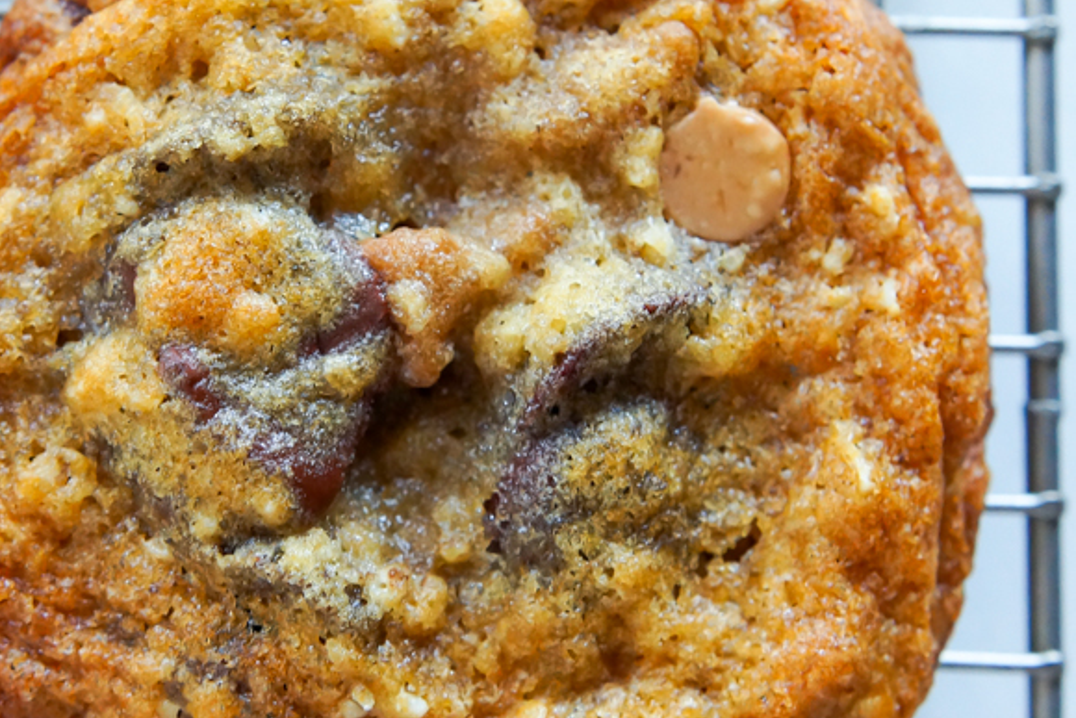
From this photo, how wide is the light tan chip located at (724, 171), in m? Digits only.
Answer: 0.010
